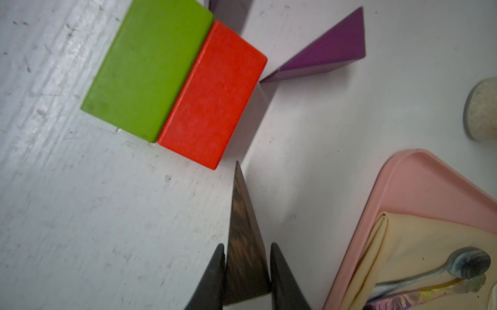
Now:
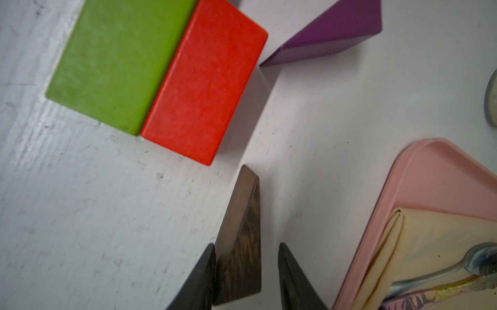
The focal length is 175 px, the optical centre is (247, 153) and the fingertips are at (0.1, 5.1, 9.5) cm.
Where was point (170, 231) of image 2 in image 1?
[175, 228]
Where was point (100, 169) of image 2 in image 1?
[115, 171]
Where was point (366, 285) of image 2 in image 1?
[353, 285]
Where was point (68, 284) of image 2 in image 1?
[82, 275]
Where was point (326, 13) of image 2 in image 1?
[317, 41]
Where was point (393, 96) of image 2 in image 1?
[379, 110]
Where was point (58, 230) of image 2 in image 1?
[76, 225]
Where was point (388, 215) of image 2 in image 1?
[375, 219]
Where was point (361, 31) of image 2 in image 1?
[348, 56]
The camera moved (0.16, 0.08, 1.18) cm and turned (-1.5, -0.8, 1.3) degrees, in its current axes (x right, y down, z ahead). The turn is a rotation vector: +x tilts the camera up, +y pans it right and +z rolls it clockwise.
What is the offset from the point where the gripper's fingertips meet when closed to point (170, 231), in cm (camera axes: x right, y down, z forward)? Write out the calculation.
In image 1: (175, 228)
Lens distortion: small
Without the rotation = (175, 228) rotated by (1.5, 0.8, -1.3) degrees = (180, 224)
Parallax in x = 180 - 170 = 10 px
Pixels from centre = 180 - 247 = -67 px
Depth = (focal length * move right - pixels from centre * move ahead) / parallax = (175 * 0.16 - (-67) * 1.18) / 10 = (28 - (-79.06)) / 10 = 107.06 / 10 = 10.7 cm
Right of the camera ~ -4.7 cm
Down from the camera ~ 4.5 cm
Offset = (right, down, depth) - fingertips = (-4.7, 4.5, 10.7) - (0.1, 5.1, 9.5) = (-4.8, -0.6, 1.2) cm
Would closing now pinch that exact spot? maybe
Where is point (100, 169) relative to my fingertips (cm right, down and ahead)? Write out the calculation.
In image 1: (115, 171)
Lens distortion: small
Without the rotation = (115, 171) rotated by (1.5, 0.8, -1.3) degrees = (120, 169)
Parallax in x = 120 - 100 = 20 px
Pixels from centre = 120 - 247 = -127 px
Depth = (focal length * move right - pixels from centre * move ahead) / parallax = (175 * 0.16 - (-127) * 1.18) / 20 = (28 - (-149.86)) / 20 = 177.86 / 20 = 8.9 cm
Right of the camera = (x - centre x) * depth / focal length = (100 - 247) * 8.9 / 175 = -7.5 cm
Down from the camera = (y - centre y) * depth / focal length = (169 - 153) * 8.9 / 175 = 0.8 cm
Offset = (right, down, depth) - fingertips = (-7.5, 0.8, 8.9) - (0.1, 5.1, 9.5) = (-7.6, -4.3, -0.6) cm
Would closing now pinch that exact spot? no
